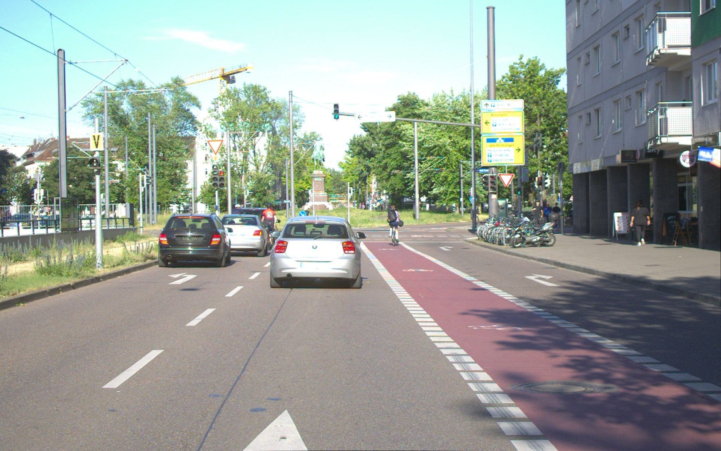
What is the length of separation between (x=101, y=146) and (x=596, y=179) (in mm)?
39793

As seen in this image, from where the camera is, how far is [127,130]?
29.7 metres

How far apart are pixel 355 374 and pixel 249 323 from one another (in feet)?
17.9

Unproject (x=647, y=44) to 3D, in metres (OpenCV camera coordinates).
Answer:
(11.15, -6.73, 49.51)

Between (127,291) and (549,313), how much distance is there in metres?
8.24

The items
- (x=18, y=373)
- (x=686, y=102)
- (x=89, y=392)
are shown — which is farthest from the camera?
(x=686, y=102)

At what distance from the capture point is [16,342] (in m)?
14.5

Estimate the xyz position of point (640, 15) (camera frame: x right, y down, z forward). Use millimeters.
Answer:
(11142, -8035, 50750)

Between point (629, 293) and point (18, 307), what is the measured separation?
11.7 meters

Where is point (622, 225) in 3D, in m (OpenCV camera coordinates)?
(11.51, 0.19, 55.99)

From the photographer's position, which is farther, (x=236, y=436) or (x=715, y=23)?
(x=715, y=23)

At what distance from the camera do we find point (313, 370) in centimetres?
1227

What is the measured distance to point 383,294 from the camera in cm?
2374

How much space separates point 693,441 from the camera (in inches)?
335

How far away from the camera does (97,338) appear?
15.0 metres

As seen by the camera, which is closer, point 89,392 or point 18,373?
point 89,392

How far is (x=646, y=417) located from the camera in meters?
9.67

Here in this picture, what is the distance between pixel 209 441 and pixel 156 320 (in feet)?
32.0

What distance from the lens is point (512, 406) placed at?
10.0 meters

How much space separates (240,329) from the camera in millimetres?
16429

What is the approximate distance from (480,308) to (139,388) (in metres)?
10.7

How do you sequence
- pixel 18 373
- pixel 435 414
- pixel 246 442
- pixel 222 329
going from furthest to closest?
1. pixel 222 329
2. pixel 18 373
3. pixel 435 414
4. pixel 246 442

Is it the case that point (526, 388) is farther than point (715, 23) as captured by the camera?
No
